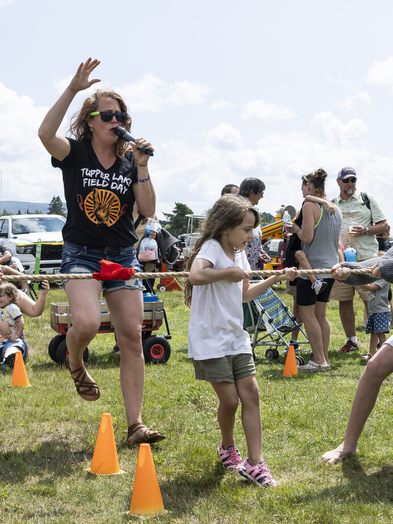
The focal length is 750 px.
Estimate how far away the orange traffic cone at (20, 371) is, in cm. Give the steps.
Opposite edges: (18, 350), (17, 387)
True size ~ 36.3 cm
Size in pixels = sqrt((18 - 17)**2 + (387 - 350)**2) = 37 px
Distance = focal length * true size / size in pixels = 750 * 36.3 / 37 = 735.8 cm
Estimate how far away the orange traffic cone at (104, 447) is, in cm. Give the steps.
Opposite edges: (104, 413), (117, 473)
True size ~ 38.2 cm
Size in pixels = sqrt((117 - 104)**2 + (473 - 413)**2) = 61 px
Distance = focal length * true size / size in pixels = 750 * 38.2 / 61 = 469.7 cm
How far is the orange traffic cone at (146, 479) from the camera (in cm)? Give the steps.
Opposite edges: (140, 444), (153, 515)
True size ~ 37.5 cm
Size in pixels = sqrt((153 - 140)**2 + (515 - 444)**2) = 72 px
Distance = focal length * true size / size in pixels = 750 * 37.5 / 72 = 390.6 cm
